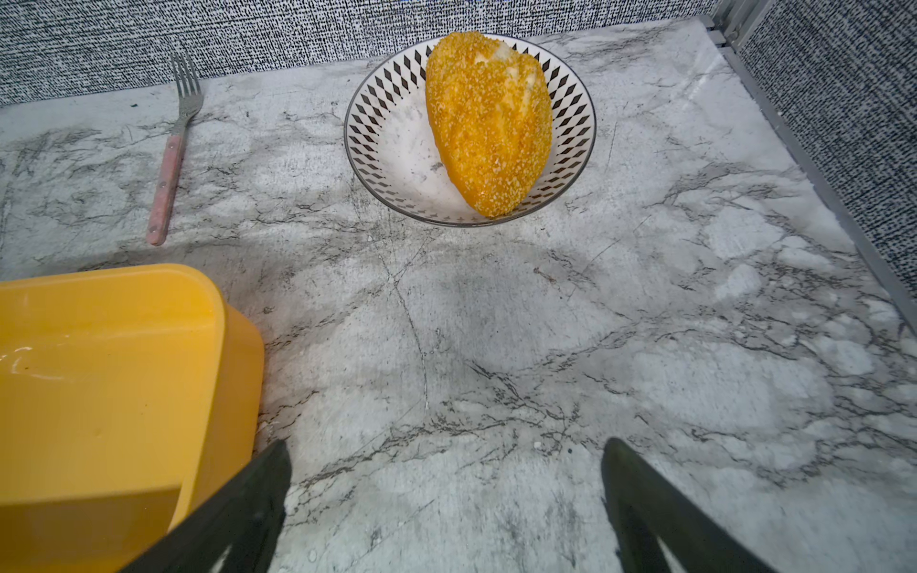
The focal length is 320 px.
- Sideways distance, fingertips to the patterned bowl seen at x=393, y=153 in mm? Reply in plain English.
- Best guess: 52 mm left.
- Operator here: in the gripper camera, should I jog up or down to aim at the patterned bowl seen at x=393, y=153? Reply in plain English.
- That's a move up.
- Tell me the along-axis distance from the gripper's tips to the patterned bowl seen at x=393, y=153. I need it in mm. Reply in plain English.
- 253 mm ahead.
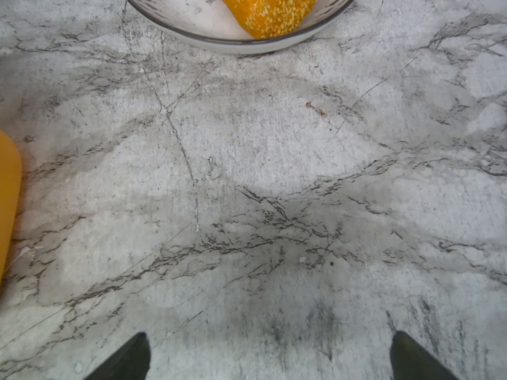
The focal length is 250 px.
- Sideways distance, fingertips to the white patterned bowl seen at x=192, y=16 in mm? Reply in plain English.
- Best guess: 69 mm left.
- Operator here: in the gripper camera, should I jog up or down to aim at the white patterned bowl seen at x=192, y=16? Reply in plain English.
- That's a move up.
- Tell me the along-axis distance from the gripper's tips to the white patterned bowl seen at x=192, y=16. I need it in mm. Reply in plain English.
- 196 mm ahead.
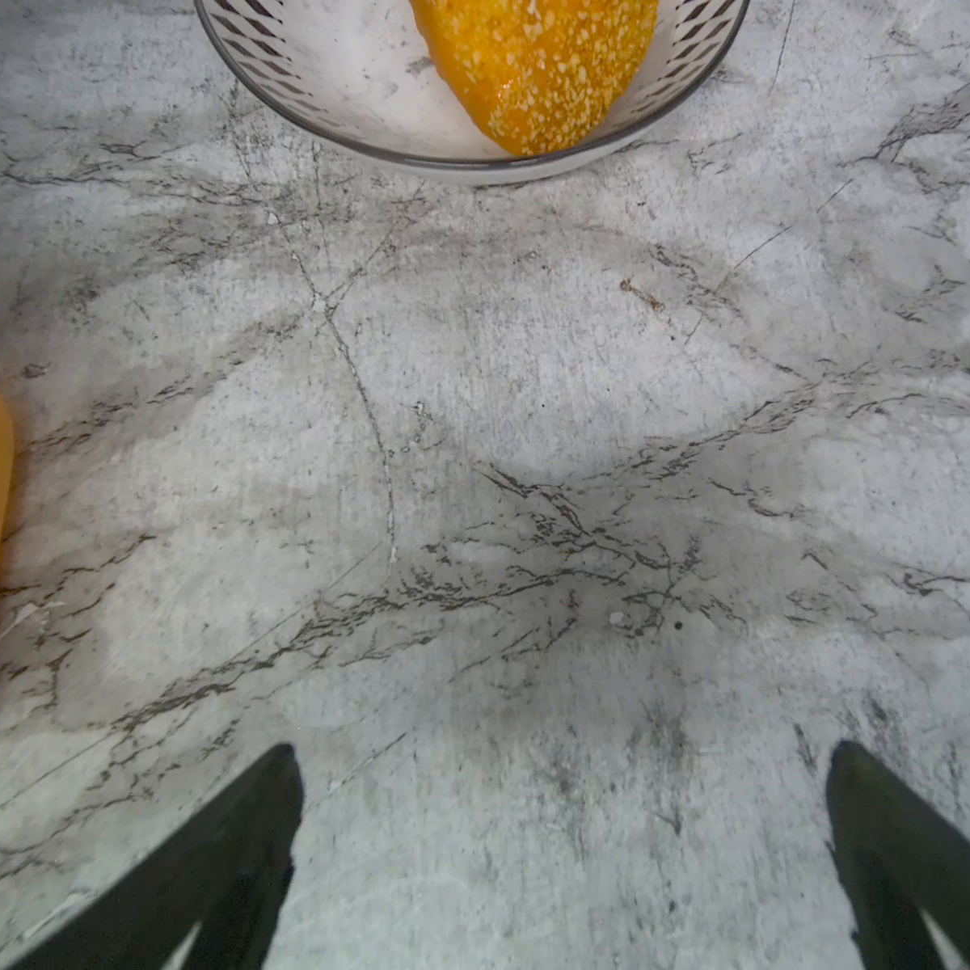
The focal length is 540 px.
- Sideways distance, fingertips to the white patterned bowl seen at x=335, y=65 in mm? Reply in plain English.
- Best guess: 97 mm left.
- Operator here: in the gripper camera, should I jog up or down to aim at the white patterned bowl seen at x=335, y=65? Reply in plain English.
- That's a move up.
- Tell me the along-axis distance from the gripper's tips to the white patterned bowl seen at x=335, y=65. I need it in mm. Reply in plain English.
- 207 mm ahead.
